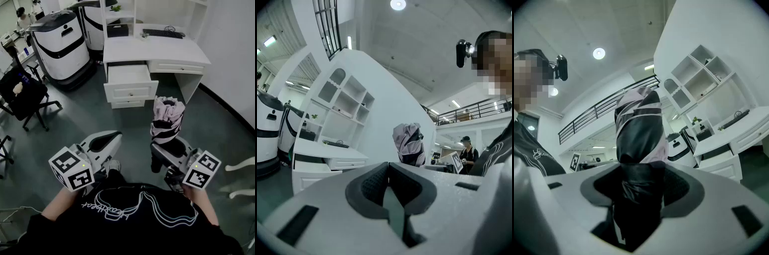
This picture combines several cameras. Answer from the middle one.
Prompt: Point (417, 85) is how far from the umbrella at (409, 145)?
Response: 20.4 feet

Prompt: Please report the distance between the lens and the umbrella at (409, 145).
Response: 0.6 feet

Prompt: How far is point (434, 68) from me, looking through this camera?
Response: 10.8 feet

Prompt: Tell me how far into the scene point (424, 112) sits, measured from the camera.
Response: 6.9 feet

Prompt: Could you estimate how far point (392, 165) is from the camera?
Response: 0.3 feet

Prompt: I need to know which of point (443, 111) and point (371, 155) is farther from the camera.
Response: Point (443, 111)

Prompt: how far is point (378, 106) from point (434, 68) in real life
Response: 15.4 feet

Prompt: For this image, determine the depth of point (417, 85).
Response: 16.2 feet

